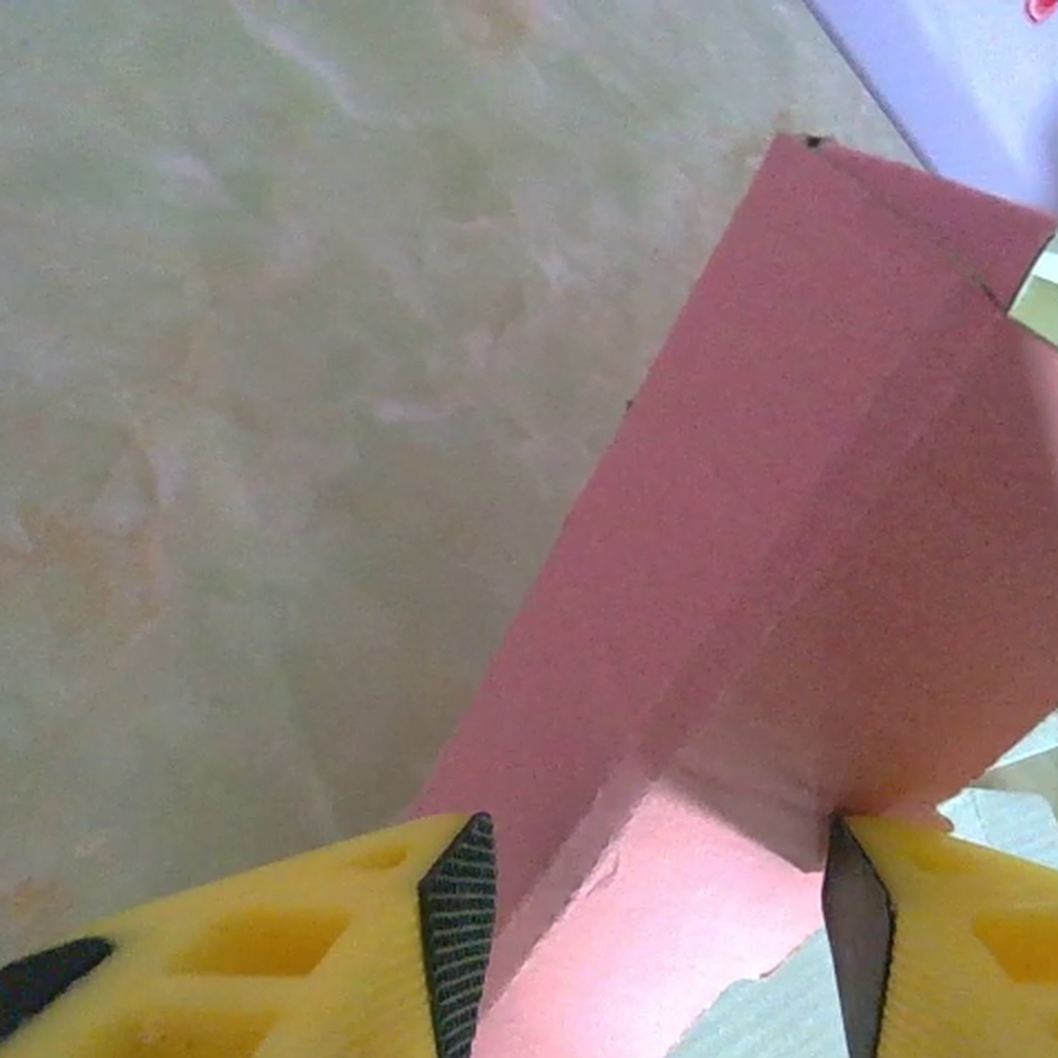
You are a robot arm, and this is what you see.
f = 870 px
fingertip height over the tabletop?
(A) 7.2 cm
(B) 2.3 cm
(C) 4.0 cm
A
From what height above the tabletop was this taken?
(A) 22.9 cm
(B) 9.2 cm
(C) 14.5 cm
C
